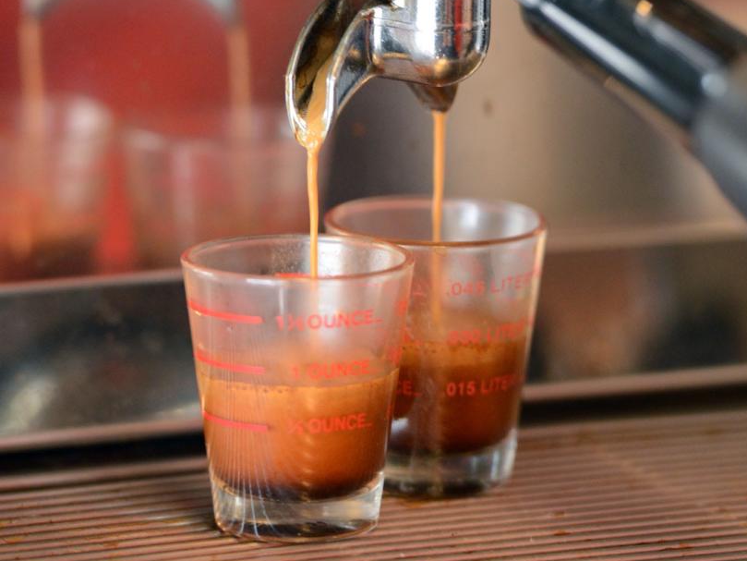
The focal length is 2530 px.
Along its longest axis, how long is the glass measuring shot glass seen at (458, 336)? 6.5 cm
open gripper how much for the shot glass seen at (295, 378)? 4.2 cm
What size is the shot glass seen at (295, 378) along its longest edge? 6.3 cm
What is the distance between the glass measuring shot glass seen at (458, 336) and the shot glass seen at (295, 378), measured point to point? 4.5 cm
